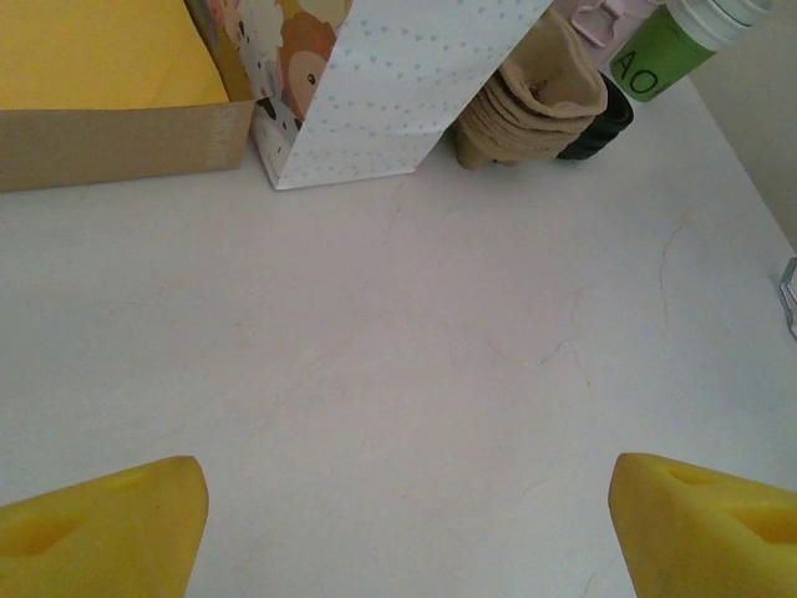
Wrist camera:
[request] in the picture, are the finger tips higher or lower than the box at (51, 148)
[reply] Lower.
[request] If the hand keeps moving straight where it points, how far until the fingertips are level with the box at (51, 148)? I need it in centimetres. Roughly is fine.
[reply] 16 cm.
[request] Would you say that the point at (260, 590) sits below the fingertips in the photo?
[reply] Yes.
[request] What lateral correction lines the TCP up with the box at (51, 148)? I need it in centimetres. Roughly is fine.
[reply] Left: 16 cm.
